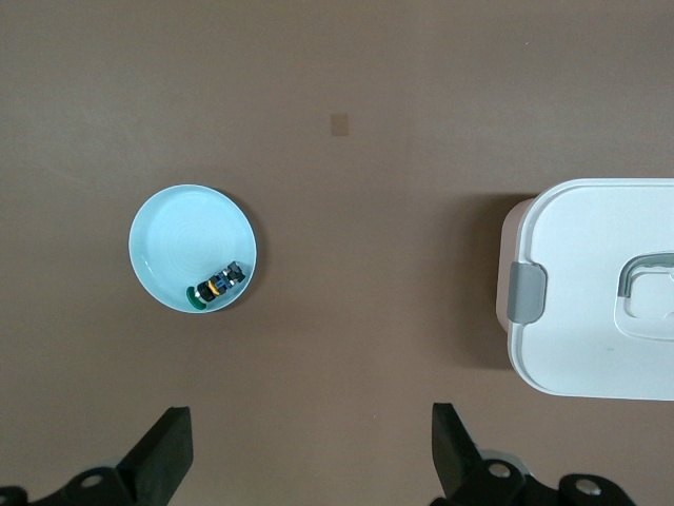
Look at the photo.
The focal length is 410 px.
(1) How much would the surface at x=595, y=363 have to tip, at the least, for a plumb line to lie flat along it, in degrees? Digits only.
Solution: 90
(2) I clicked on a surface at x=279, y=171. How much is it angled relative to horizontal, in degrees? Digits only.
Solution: 0
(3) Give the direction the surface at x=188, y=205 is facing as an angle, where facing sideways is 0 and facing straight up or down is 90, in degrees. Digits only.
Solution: 88
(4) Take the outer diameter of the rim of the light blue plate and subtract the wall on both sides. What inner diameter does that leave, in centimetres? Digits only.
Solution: 17
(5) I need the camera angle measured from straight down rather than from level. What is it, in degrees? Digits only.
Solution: 9
